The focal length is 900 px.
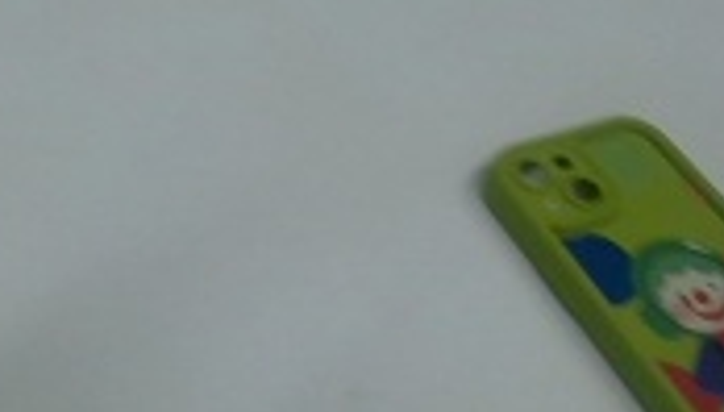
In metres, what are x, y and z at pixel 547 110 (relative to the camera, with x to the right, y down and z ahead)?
(0.070, -0.036, 0.371)

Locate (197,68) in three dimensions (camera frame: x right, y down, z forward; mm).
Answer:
(-64, -53, 348)

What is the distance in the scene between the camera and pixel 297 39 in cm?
37.1

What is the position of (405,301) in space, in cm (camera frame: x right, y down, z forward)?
(1.3, 3.1, 29.5)

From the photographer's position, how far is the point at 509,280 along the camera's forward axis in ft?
1.014

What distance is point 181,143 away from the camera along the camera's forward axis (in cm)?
32.0

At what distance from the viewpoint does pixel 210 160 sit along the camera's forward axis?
31.8 centimetres

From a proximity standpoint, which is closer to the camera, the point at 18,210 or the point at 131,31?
the point at 18,210

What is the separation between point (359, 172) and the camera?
328 mm

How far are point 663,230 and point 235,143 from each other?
0.149m

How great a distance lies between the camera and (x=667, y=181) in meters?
0.341

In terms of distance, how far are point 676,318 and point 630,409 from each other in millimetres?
34

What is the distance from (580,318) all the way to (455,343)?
4.2cm

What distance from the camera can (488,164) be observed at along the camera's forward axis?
1.129ft

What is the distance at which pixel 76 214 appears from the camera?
0.290 meters

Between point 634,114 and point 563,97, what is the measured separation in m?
0.028

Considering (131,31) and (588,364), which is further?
(131,31)

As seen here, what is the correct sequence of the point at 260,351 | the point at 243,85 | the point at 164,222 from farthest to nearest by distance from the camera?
the point at 243,85 → the point at 164,222 → the point at 260,351

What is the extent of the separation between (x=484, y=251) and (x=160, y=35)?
0.153 metres

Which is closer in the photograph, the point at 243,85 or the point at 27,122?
the point at 27,122

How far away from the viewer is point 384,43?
14.93 inches

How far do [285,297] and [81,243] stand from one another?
68 millimetres

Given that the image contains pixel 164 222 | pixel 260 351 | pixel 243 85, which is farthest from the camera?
pixel 243 85
